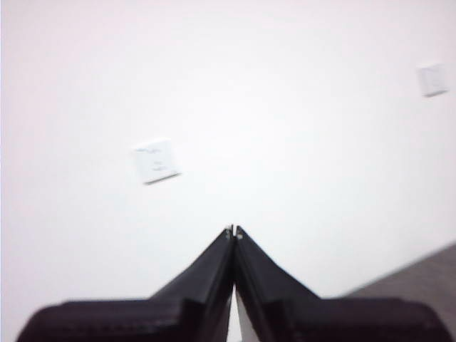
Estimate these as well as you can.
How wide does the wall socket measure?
roughly 9.4 cm

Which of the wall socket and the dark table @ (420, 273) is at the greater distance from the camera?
The dark table is the farther one.

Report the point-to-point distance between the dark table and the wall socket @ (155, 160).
roughly 78.0 cm

